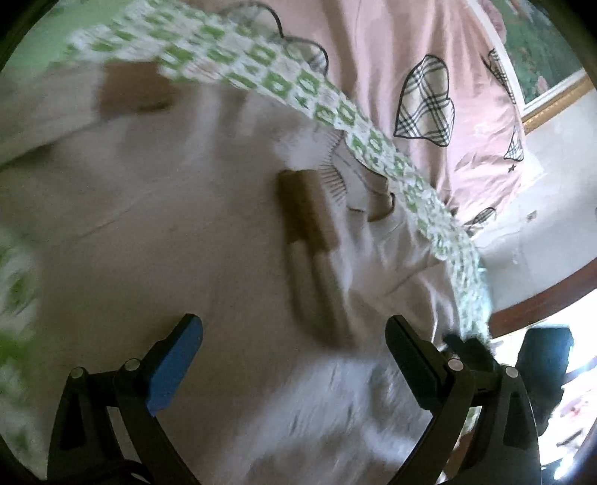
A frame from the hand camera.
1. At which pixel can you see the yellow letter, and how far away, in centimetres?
There isn't a yellow letter in this view.
2. Do you have the beige knitted sweater in sight?
Yes
